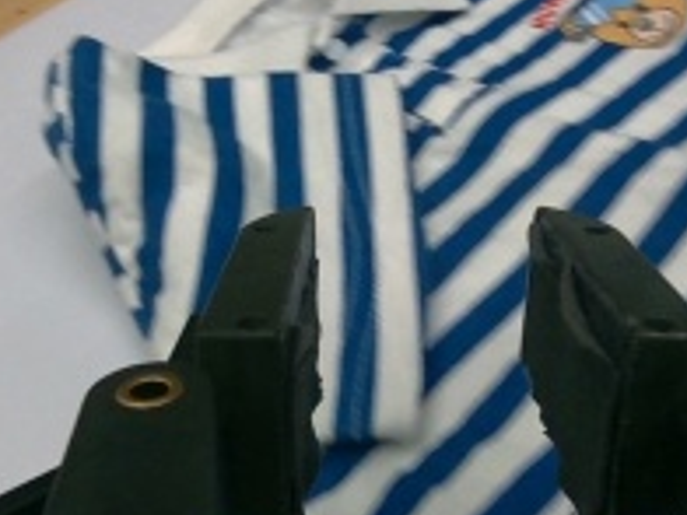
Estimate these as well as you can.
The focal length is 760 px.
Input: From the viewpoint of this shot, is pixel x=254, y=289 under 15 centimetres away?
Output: yes
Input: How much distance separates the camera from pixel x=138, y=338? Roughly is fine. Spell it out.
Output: nineteen centimetres
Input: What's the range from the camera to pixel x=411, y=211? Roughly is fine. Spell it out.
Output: twenty centimetres
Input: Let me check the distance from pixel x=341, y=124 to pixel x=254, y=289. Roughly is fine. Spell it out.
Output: fourteen centimetres
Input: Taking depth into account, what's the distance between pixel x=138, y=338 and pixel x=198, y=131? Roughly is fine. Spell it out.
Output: six centimetres
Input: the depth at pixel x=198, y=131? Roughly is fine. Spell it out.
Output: twenty-one centimetres
